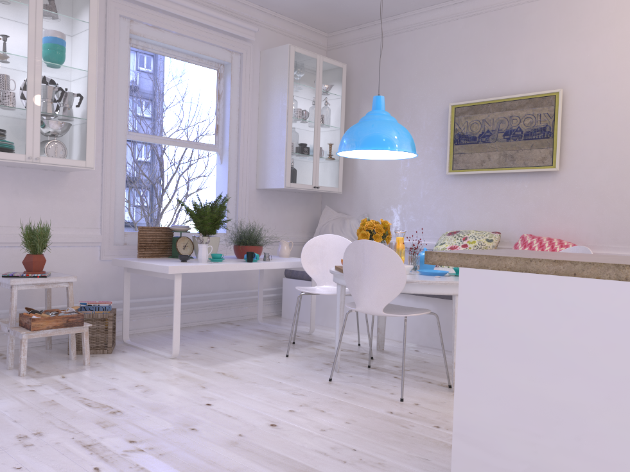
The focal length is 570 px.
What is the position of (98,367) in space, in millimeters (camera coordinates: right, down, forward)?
(-1320, 801, 3469)

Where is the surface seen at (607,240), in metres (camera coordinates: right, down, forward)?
(2.17, 0.03, 4.22)

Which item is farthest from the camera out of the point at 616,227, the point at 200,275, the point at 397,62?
the point at 397,62

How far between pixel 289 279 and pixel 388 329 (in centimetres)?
120

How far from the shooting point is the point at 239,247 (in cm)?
449

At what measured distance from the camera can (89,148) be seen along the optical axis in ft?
12.6

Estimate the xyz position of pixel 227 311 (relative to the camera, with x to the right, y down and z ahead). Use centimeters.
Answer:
(-81, 70, 525)

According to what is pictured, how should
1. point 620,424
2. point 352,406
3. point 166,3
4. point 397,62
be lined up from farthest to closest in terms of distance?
point 397,62, point 166,3, point 352,406, point 620,424

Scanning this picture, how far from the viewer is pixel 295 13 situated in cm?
548

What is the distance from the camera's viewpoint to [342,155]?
4.10 metres

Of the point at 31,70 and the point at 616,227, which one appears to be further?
the point at 616,227

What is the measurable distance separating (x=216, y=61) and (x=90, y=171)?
1.65 m

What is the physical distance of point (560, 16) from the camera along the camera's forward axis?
4465 mm

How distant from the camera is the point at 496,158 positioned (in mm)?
4751

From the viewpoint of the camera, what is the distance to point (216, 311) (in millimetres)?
5158

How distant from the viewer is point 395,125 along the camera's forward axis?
3.78 m

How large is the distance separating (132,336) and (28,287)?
44.4 inches

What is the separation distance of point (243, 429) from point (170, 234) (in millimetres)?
2251

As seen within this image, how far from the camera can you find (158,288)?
15.5ft

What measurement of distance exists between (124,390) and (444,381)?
183 cm

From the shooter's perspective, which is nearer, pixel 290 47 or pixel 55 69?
pixel 55 69

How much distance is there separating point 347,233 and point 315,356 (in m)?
2.03

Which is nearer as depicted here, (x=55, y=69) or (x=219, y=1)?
(x=55, y=69)
